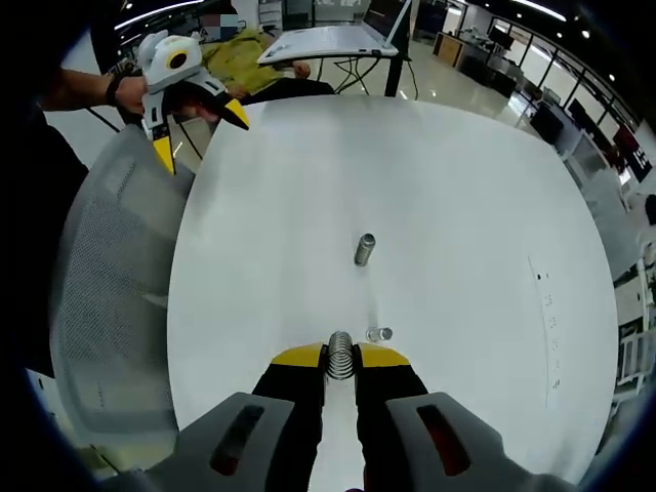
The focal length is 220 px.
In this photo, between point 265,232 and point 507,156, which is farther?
point 507,156

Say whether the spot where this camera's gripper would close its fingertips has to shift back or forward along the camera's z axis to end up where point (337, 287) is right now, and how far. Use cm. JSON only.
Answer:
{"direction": "forward", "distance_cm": 12.0}

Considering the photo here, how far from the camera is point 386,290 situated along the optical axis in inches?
9.66

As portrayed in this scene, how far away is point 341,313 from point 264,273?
10.2 cm

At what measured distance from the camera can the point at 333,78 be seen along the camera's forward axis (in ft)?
5.819

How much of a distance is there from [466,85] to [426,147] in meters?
3.760

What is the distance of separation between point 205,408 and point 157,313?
0.165 meters

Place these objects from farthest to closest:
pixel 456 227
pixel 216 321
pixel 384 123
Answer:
pixel 384 123
pixel 456 227
pixel 216 321

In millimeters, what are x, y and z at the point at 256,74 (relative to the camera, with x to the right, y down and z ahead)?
(-397, -868, 755)

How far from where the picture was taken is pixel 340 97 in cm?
42.3

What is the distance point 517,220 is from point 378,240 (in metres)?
0.289

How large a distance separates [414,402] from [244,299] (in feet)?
0.735

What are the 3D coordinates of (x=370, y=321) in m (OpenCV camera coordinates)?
(0.037, 0.079, 0.231)

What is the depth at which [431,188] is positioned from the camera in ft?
1.027

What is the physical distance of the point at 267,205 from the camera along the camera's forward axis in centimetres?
28.7

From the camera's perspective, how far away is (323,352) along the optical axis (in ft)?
0.340

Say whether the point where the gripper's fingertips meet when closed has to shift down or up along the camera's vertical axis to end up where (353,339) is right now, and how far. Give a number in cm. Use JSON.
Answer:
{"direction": "down", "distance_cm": 3.5}

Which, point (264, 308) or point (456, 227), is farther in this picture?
point (456, 227)

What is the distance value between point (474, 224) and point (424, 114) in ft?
1.022

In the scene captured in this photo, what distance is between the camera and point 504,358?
207 mm

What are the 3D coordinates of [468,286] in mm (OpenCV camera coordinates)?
(176, 49, 250)

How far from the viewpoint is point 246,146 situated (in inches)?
13.48

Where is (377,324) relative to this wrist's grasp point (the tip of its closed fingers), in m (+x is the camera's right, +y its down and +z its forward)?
(0.041, 0.021, 0.104)

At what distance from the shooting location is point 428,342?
0.725 ft

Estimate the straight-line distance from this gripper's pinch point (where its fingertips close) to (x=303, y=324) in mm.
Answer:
111

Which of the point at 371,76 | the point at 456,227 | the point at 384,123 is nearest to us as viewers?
the point at 456,227

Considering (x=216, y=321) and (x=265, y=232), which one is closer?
(x=216, y=321)
